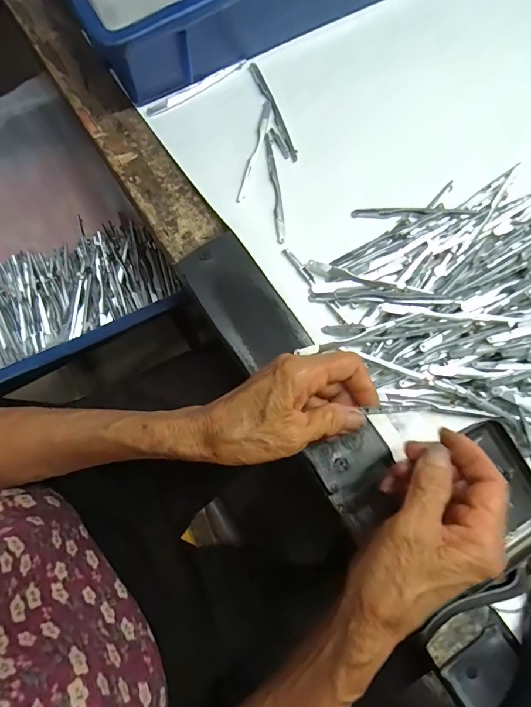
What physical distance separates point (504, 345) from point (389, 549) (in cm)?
19.4

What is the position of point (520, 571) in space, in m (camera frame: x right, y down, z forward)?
(0.185, 0.159, 0.292)

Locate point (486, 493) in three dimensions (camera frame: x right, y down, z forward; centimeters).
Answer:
(12.4, 7.9, 22.7)

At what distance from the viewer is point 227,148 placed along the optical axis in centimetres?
35.0

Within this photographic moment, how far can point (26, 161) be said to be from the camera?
19.93 inches

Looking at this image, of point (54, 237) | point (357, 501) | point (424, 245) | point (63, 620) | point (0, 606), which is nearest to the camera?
point (0, 606)

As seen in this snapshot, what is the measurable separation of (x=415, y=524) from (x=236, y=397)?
119mm

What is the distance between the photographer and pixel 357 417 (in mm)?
253

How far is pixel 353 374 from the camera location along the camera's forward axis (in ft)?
0.813

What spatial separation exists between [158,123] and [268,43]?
4.97 inches

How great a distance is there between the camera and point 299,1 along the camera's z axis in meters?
0.339

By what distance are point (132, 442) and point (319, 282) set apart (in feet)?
0.615

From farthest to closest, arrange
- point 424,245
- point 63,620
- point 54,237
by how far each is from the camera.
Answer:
1. point 54,237
2. point 424,245
3. point 63,620

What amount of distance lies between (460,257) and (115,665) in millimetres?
383

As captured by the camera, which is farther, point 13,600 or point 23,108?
point 23,108

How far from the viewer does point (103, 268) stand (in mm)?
454

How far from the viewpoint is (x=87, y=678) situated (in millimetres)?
225

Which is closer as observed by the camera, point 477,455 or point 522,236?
point 477,455

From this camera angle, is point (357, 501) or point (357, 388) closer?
point (357, 388)

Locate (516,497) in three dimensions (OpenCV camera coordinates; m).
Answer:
(0.196, 0.113, 0.315)

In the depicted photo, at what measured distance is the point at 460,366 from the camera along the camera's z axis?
0.317m

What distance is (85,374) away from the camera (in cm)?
41.9

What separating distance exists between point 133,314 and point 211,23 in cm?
26.2
